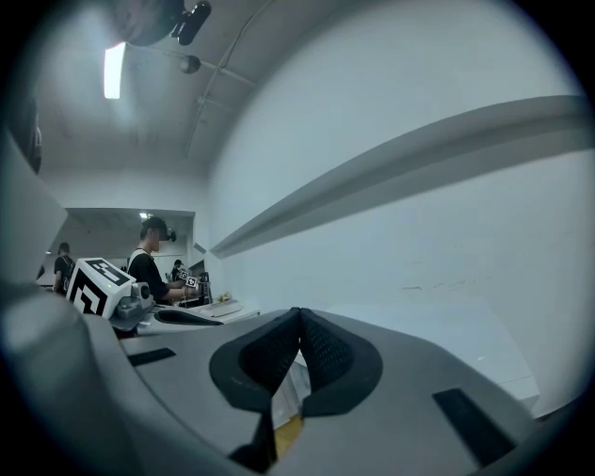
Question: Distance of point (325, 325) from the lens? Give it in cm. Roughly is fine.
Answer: 8

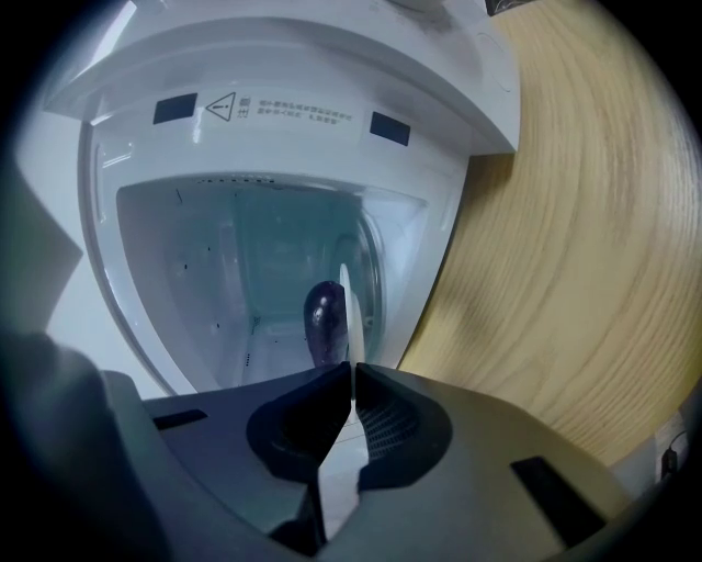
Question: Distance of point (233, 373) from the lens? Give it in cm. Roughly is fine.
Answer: 21

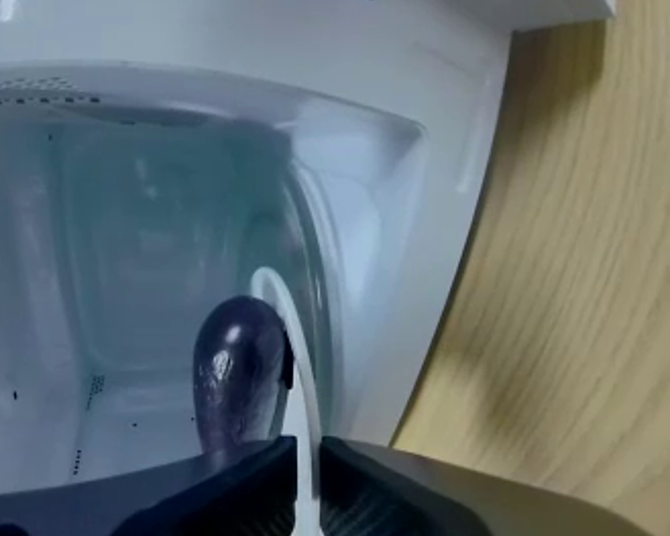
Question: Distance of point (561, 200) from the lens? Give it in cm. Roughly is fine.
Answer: 9

